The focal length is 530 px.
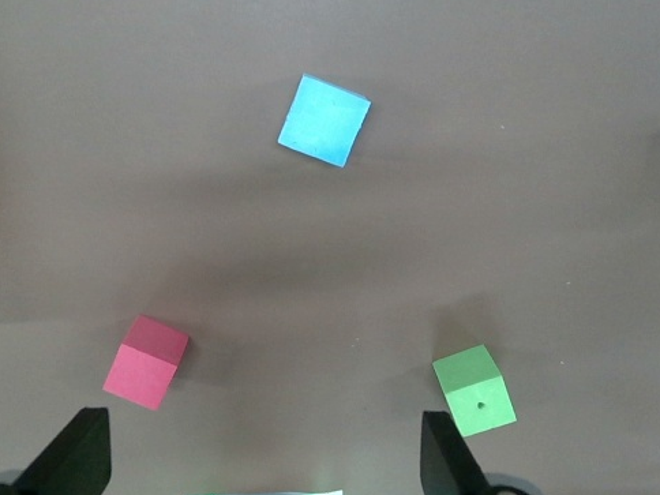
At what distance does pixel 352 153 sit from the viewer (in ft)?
1.67

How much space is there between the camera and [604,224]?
0.55 meters

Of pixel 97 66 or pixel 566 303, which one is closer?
pixel 97 66

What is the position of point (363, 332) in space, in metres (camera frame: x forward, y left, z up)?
(0.581, -0.035, -0.091)

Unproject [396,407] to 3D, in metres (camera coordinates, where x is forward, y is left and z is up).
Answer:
(0.619, -0.075, -0.182)

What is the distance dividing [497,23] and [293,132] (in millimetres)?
212

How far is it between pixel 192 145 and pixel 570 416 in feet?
1.72

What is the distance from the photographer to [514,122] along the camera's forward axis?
50.7 cm

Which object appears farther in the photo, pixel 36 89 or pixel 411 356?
pixel 411 356

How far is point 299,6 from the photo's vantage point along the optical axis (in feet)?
1.50

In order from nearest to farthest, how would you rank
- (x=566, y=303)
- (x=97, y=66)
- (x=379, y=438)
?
1. (x=97, y=66)
2. (x=566, y=303)
3. (x=379, y=438)

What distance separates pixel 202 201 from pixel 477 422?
0.36m

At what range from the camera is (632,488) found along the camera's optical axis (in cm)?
68.1

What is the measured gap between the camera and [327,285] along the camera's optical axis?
558 mm

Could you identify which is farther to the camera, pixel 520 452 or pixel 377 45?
pixel 520 452

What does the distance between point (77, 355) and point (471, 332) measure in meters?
0.43

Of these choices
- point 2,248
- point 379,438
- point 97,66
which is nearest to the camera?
point 97,66

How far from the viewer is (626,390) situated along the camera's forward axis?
628mm

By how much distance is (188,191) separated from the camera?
0.51 metres

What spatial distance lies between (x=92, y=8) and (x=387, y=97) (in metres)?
0.28

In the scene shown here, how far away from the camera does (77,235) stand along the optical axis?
52.2 centimetres

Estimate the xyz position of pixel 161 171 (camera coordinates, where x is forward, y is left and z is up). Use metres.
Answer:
(0.504, 0.164, 0.074)

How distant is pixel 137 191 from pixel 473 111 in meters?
0.33
